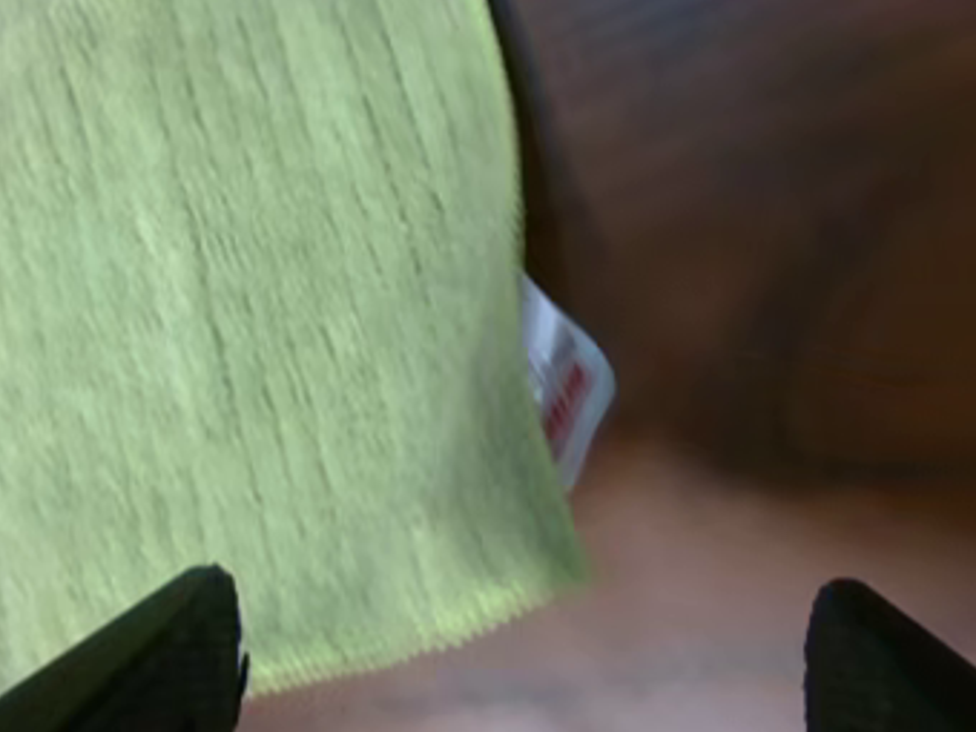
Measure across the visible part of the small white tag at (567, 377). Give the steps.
Real size ≈ 1.4 cm
Opposite edges: (532, 386), (610, 367)
Size in the image = √((610 - 532)² + (386 - 367)²) = 80 px
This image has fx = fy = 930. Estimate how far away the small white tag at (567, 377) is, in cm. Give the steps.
Distance = focal length × real size / size in the image = 930 × 1.4 / 80 = 16.3 cm
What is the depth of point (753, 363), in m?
0.153
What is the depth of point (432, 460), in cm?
17.0
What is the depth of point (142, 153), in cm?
19.5
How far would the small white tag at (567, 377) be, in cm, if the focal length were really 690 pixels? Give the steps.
Distance = focal length × real size / size in the image = 690 × 1.4 / 80 = 12.1 cm
